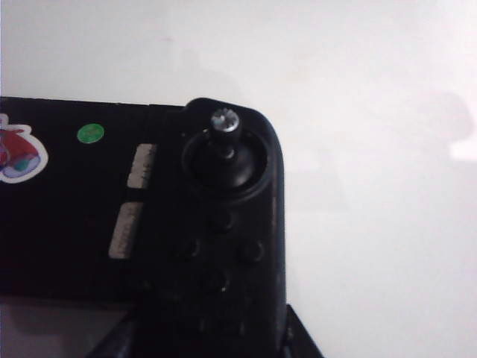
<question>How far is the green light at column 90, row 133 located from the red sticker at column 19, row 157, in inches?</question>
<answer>1.0 in</answer>
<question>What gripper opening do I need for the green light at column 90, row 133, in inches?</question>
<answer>0.4 in</answer>
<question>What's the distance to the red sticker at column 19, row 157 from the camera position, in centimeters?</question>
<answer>12.5 cm</answer>
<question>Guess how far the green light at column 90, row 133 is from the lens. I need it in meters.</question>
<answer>0.130 m</answer>
